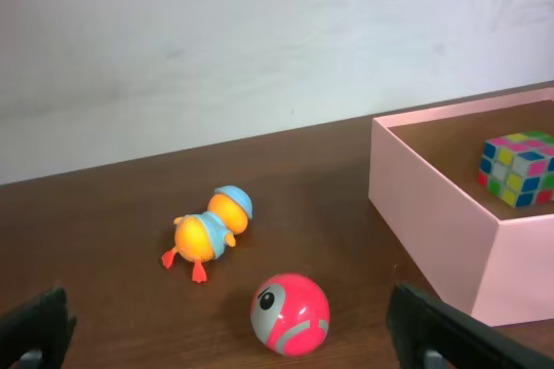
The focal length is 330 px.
To line up with the multicoloured cube, the gripper must shift right.
Relative to where the gripper currently aims, the ball lies 3.9 cm to the right and 10.6 cm down.
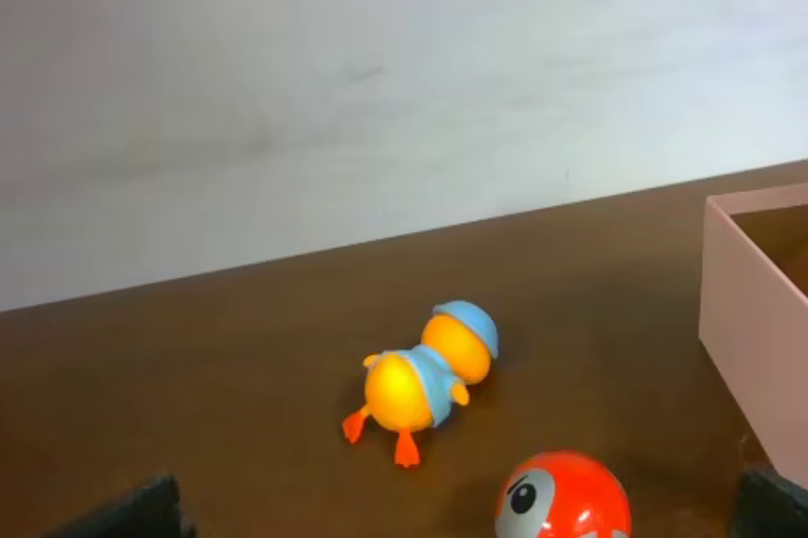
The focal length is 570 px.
To line up with the orange-and-blue duck toy seen at column 418, row 378, the gripper must shift left.
Relative to where the gripper currently aims, the ball lies 3.9 cm to the right and 10.5 cm down.
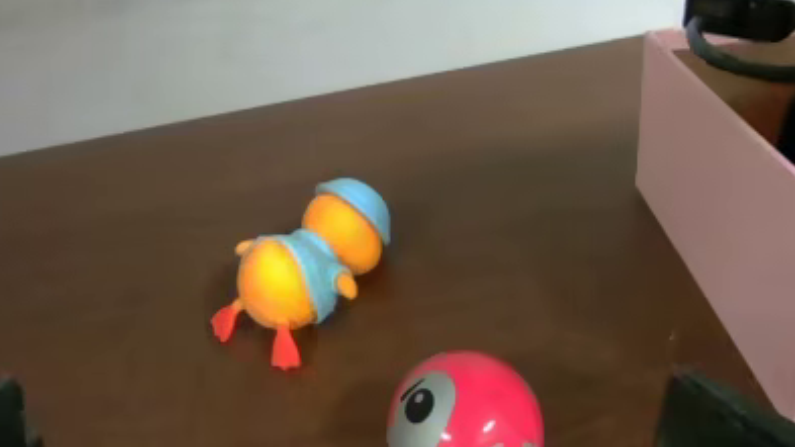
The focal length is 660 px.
To line up with the ball, the gripper must shift right.
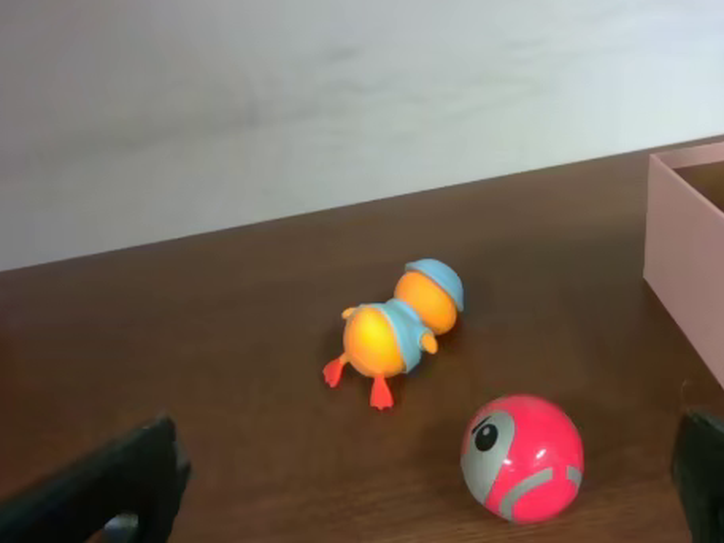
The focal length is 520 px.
To line up with the ball seen at column 521, row 453, the gripper must shift right.
